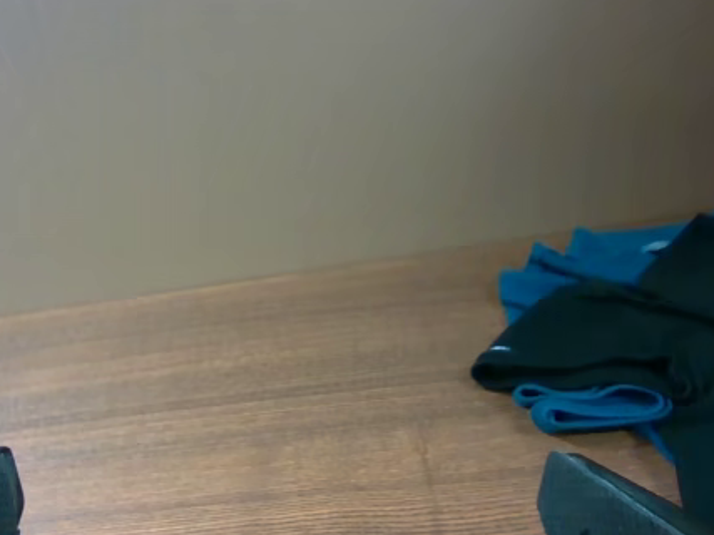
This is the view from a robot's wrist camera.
Find the depth of the surface at 30,57. In cm, please. Answer in a sentence.

The camera is separated from the surface at 30,57 by 48.9 cm.

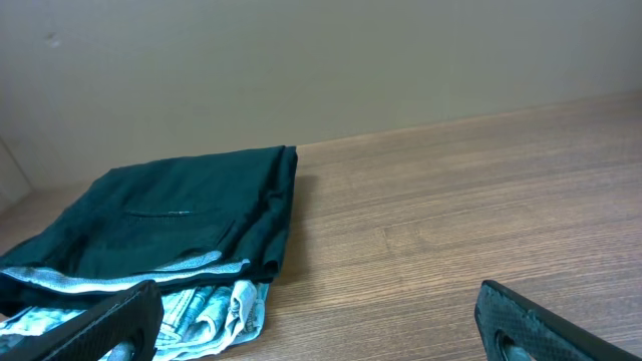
Find the depth of the surface at 256,111. In cm, please. Answer in a sentence.

The camera is separated from the surface at 256,111 by 58.9 cm.

